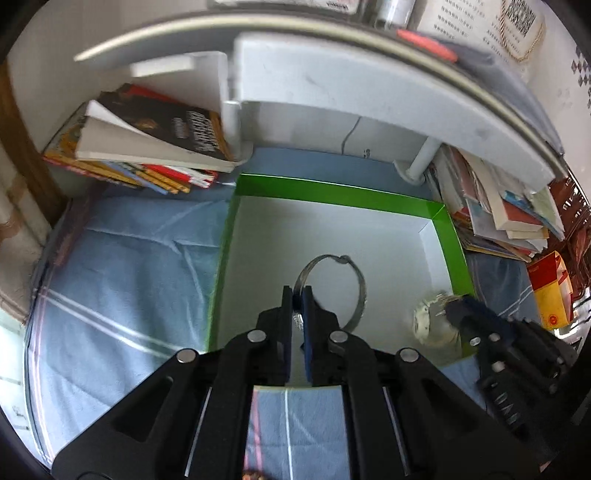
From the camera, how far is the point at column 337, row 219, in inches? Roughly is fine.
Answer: 11 in
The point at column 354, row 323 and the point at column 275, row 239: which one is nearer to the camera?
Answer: The point at column 354, row 323
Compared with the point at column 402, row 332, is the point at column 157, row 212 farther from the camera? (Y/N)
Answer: Y
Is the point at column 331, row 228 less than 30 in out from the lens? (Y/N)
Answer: Y
